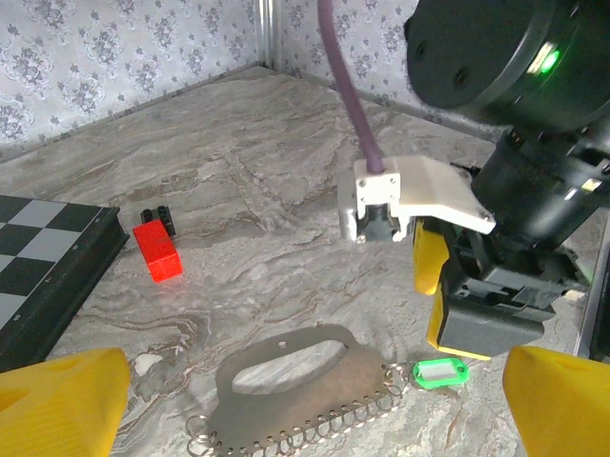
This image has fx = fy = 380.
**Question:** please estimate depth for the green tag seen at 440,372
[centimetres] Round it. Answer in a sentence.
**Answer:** In this image, the depth of the green tag seen at 440,372 is roughly 31cm.

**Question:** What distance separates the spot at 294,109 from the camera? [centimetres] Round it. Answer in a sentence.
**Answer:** The spot at 294,109 is at a depth of 67cm.

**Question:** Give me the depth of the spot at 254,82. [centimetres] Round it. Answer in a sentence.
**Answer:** The spot at 254,82 appears at a camera distance of 76cm.

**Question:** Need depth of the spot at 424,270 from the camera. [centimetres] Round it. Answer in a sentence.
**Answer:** In camera coordinates, the spot at 424,270 has a depth of 27cm.

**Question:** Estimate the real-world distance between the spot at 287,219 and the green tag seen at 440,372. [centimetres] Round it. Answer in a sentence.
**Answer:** The actual distance between the spot at 287,219 and the green tag seen at 440,372 is close to 24cm.

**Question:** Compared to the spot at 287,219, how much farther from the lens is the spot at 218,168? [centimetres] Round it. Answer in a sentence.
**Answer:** The spot at 218,168 sits deeper in the scene than the spot at 287,219, by 7cm.

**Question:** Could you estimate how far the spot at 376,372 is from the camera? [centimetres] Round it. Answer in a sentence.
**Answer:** The spot at 376,372 is at a depth of 31cm.

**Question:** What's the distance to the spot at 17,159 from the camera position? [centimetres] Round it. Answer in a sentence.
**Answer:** The camera sees the spot at 17,159 at a depth of 53cm.

